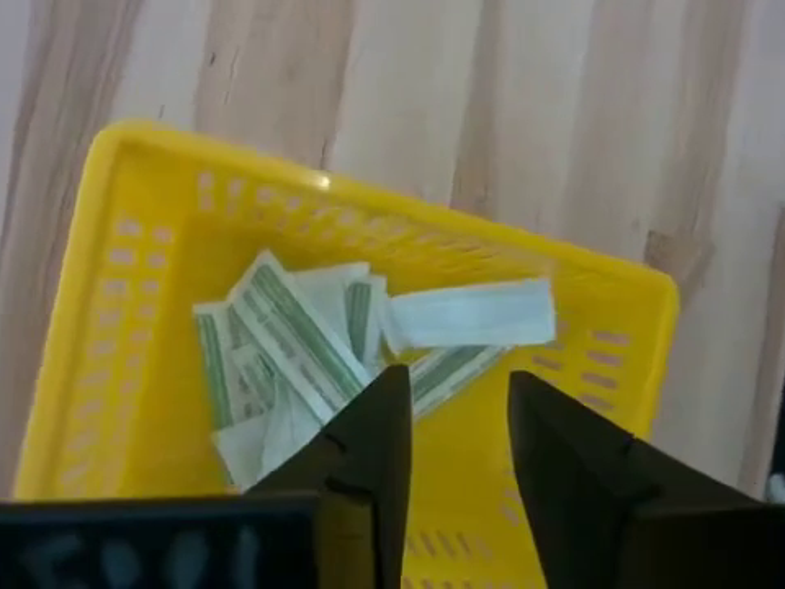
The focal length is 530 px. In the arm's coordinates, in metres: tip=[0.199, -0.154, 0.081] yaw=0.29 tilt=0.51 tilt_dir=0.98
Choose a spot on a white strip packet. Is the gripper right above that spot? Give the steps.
White strip packet: pixel (466, 311)
Where the gripper would land: (362, 350)
Offset right in the image: about 0.027 m
Offset up in the image: about 0.013 m
Image right, in the arm's axes = (cos(yaw), sin(yaw)) = (cos(0.29), sin(0.29)) = (0.958, 0.286)
Image up, in the arm's axes = (-sin(yaw), cos(yaw)) = (-0.286, 0.958)
Move = offset right * image right + offset up * image up = 0.027 * (0.958, 0.286) + 0.013 * (-0.286, 0.958) = (0.022, 0.020) m
New position = tip + move = (0.199, -0.154) + (0.022, 0.020) = (0.221, -0.134) m
Distance to move = sqrt(0.022^2 + 0.020^2) = 0.030 m
Lined up (within 0.02 m)? 0.030 >= 0.02, so no
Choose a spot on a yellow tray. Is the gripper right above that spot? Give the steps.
Yellow tray: pixel (138, 182)
Where the gripper would land: (362, 350)
Offset right in the image: about -0.063 m
Offset up in the image: about 0.044 m
Image right, in the arm's axes = (cos(yaw), sin(yaw)) = (cos(0.29), sin(0.29)) = (0.958, 0.286)
Image up, in the arm's axes = (-sin(yaw), cos(yaw)) = (-0.286, 0.958)
Move = offset right * image right + offset up * image up = -0.063 * (0.958, 0.286) + 0.044 * (-0.286, 0.958) = (-0.073, 0.024) m
New position = tip + move = (0.199, -0.154) + (-0.073, 0.024) = (0.126, -0.130) m
Distance to move = sqrt((-0.073)^2 + 0.024^2) = 0.077 m
Lined up (within 0.02 m)? 0.077 >= 0.02, so no
